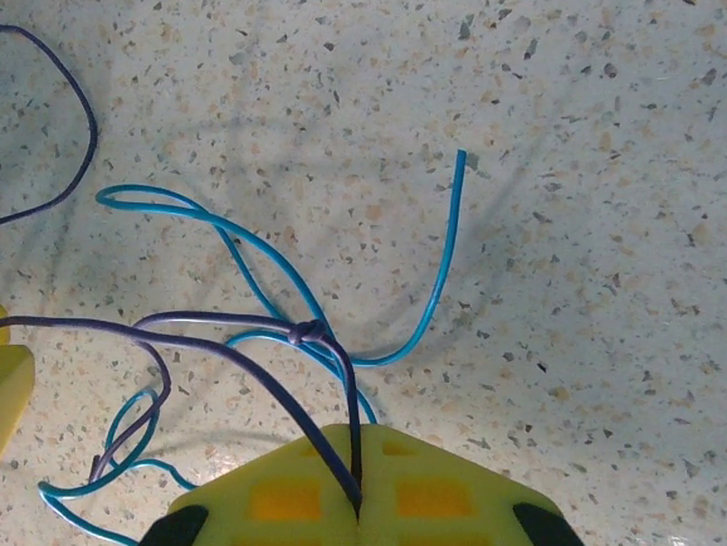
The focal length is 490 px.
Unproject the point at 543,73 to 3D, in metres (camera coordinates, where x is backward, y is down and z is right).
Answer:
(-0.113, -0.046, 0.042)

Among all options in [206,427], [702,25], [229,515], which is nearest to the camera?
[229,515]

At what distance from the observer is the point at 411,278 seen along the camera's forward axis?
12.4cm

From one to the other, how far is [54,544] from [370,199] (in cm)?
15.8

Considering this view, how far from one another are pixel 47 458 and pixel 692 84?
0.213 metres

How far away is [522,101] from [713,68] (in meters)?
0.038

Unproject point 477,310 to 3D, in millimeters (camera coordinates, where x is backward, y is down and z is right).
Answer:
(-120, 9, 27)

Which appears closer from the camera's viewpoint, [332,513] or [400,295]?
[332,513]

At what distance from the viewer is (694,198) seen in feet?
0.346

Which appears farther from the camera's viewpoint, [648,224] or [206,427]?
[206,427]

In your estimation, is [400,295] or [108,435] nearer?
[400,295]

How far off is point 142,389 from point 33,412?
4.8cm

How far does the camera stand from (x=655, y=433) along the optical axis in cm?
11.0

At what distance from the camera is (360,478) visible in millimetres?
70

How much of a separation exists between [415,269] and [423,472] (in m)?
0.060

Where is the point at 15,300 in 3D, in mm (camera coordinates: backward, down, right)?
(-164, 9, -119)

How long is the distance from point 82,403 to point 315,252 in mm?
96

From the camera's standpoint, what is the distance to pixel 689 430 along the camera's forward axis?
4.24 inches

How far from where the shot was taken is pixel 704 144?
0.105m

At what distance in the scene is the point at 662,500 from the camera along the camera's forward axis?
110 millimetres

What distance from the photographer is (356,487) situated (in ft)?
0.218

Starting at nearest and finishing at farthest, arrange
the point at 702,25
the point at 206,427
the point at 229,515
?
the point at 229,515 < the point at 702,25 < the point at 206,427

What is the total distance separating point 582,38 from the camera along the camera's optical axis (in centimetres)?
11.0
